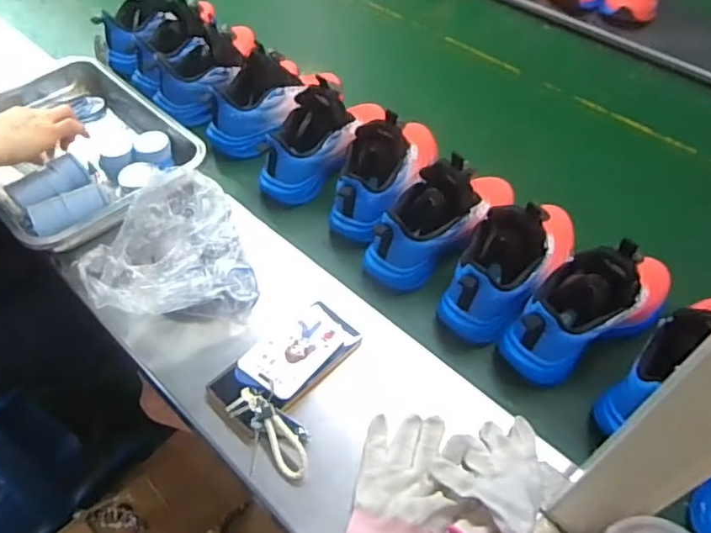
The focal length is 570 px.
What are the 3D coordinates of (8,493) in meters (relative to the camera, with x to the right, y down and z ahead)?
(-0.601, 0.393, 0.958)

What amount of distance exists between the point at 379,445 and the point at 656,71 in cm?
98.3

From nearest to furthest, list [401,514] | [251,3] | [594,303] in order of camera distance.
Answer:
[401,514]
[594,303]
[251,3]

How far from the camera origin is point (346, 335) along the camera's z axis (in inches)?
24.90

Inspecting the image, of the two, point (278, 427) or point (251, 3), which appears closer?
point (278, 427)

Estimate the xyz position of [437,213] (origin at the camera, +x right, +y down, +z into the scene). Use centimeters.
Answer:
(9.8, -6.4, 69.3)

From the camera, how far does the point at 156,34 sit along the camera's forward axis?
3.147ft

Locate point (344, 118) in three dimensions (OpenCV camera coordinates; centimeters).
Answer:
(-1.6, -20.5, 78.9)

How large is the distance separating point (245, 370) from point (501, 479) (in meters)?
0.270

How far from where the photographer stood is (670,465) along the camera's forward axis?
405 millimetres

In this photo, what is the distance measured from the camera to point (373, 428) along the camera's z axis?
1.879 feet

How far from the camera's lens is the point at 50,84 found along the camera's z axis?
911 millimetres

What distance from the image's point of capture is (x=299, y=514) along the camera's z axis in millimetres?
515

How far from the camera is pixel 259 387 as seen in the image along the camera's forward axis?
0.574 m

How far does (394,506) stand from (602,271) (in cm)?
33.8

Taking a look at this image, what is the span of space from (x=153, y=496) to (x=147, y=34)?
31.97 inches

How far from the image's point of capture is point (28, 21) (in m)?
1.135

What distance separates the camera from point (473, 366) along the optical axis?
676 millimetres

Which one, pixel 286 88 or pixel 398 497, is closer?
pixel 398 497

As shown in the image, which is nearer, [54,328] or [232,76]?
[232,76]

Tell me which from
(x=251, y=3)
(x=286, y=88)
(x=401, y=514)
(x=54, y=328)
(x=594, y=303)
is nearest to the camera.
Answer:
(x=401, y=514)

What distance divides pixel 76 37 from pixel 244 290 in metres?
0.758

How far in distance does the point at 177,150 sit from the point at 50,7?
0.655 meters
